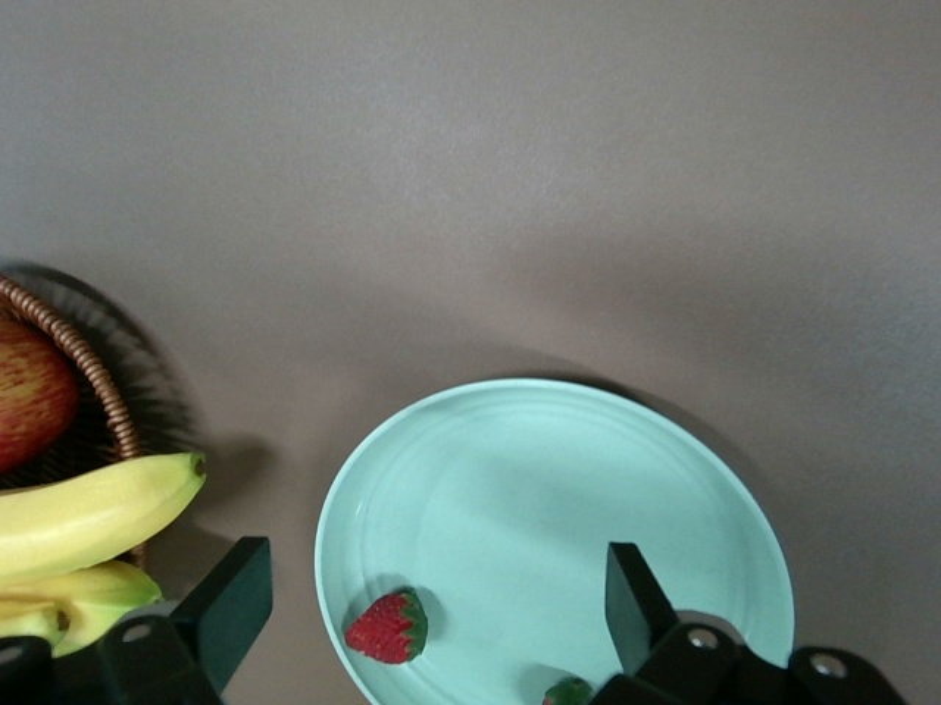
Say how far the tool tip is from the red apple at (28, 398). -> 0.204 m.
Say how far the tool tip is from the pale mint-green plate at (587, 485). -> 0.096 m.
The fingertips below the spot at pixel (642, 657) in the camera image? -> No.
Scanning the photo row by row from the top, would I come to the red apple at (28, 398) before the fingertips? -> Yes.
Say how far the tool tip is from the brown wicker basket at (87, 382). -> 0.213 m.
